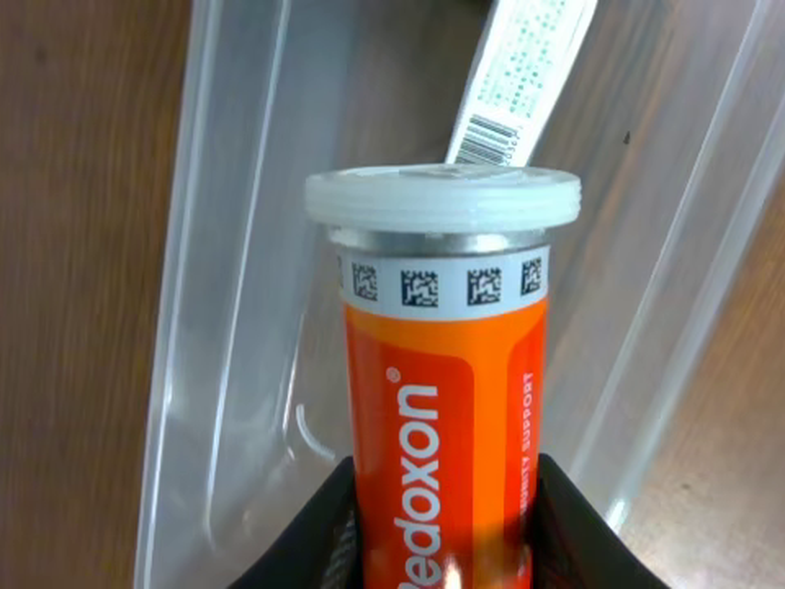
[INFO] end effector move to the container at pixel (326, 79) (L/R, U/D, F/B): 5 centimetres left / 6 centimetres up / 16 centimetres forward
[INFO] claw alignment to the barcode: 1 centimetre right / 4 centimetres up
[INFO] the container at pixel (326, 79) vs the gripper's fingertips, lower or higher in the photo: higher
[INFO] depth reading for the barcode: 17 centimetres
